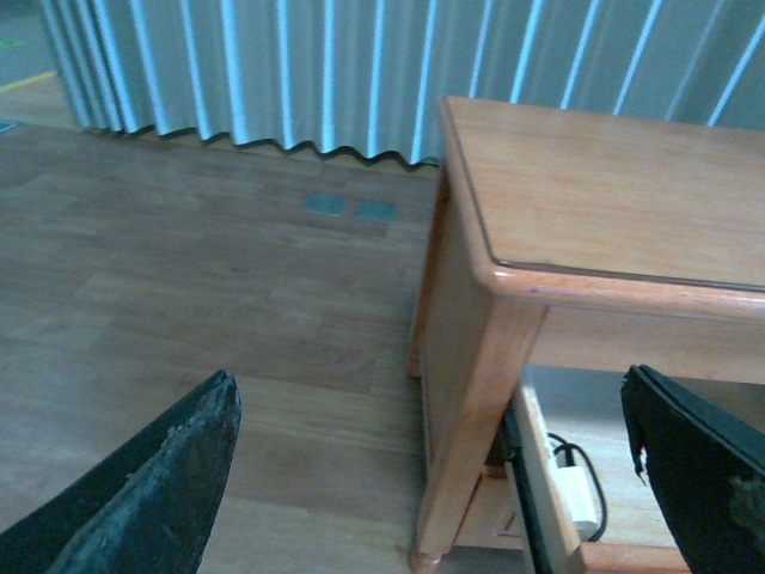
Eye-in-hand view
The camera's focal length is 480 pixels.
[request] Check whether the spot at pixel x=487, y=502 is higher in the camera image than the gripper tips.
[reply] no
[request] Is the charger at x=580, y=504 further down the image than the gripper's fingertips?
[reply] yes
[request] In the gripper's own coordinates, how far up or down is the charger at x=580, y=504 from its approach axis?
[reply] 24.7 centimetres down
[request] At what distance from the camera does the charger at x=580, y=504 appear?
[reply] about 35.4 centimetres
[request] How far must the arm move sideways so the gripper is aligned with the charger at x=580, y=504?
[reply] 13.8 centimetres to the right
